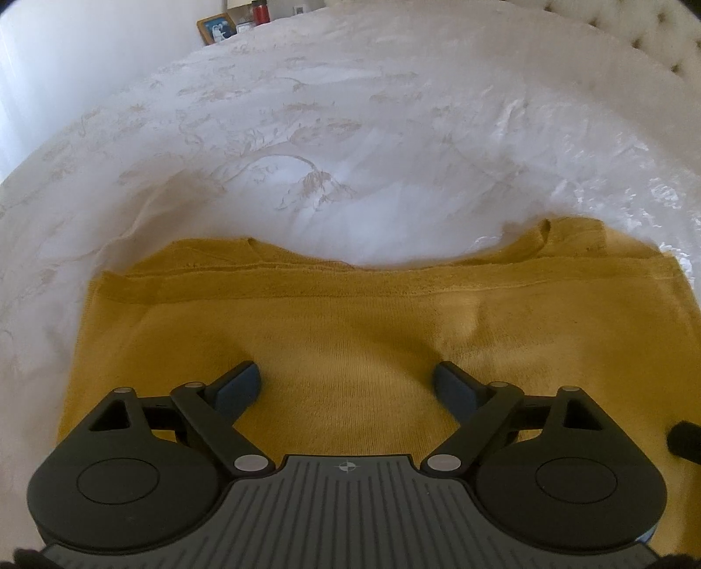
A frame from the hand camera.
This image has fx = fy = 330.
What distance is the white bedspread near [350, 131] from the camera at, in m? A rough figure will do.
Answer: 0.28 metres
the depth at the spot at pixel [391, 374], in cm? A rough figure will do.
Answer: 13 centimetres
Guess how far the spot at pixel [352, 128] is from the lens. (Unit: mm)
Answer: 284 millimetres
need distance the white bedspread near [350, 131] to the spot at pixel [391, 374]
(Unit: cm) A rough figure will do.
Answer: 24 centimetres
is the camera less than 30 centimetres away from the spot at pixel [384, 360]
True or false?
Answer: true
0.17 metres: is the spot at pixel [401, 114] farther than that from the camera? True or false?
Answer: true
